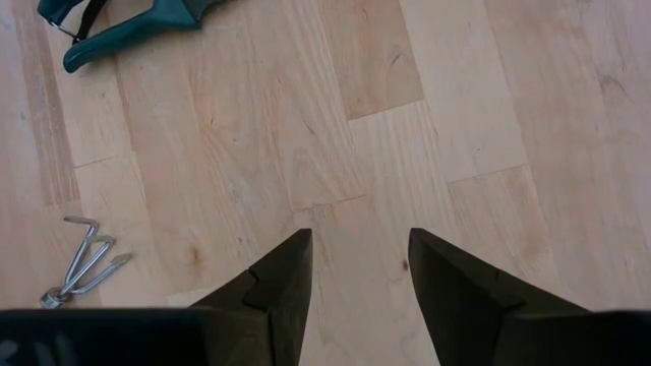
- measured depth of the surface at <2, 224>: 230 millimetres
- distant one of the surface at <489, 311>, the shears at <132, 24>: the shears at <132, 24>
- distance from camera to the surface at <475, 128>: 191 millimetres
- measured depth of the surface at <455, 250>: 88 millimetres
